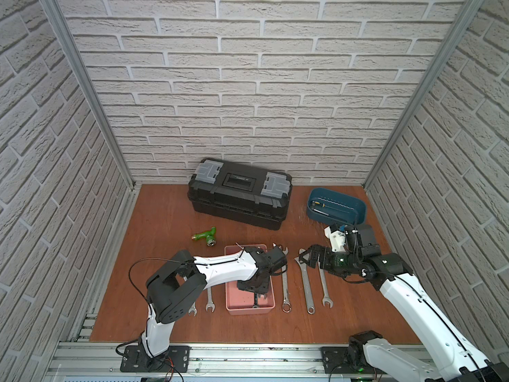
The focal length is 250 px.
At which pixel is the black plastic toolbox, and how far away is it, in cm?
(219, 189), 97.2 cm
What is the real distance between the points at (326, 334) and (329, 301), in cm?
11.4
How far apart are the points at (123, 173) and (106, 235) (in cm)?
30.8
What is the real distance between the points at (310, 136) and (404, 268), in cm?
69.0
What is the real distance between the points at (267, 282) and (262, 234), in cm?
27.6
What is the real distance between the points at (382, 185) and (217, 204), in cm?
78.1
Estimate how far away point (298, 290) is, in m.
0.90
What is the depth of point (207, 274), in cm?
51.0
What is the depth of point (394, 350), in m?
0.59
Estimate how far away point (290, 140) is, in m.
1.08
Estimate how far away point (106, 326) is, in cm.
82.2
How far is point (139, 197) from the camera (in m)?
1.18
